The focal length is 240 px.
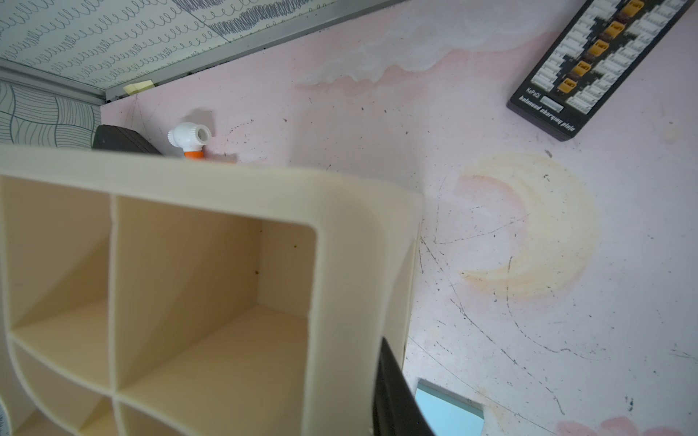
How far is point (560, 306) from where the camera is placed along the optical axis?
258 mm

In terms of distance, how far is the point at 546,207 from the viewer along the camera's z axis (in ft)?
0.843

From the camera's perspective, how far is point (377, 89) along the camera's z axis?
31.3 cm

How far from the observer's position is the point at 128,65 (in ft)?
1.512

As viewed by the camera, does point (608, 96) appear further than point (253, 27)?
No

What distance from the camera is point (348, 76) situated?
32.7cm

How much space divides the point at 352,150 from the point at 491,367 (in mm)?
297

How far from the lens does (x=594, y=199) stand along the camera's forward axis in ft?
0.796

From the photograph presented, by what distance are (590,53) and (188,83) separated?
0.551 meters

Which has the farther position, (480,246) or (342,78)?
(342,78)

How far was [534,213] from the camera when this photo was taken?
0.857ft

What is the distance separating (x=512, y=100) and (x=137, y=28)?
528mm

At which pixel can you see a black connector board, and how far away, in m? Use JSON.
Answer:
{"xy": [600, 64], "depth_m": 0.223}

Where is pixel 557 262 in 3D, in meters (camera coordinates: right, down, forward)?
(0.224, 0.049, 0.256)

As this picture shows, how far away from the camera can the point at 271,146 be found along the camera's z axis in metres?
0.376

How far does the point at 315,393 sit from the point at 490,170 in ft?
0.934

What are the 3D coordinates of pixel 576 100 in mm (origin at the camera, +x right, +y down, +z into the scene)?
(219, -100, 231)

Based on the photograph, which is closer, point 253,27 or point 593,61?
point 593,61
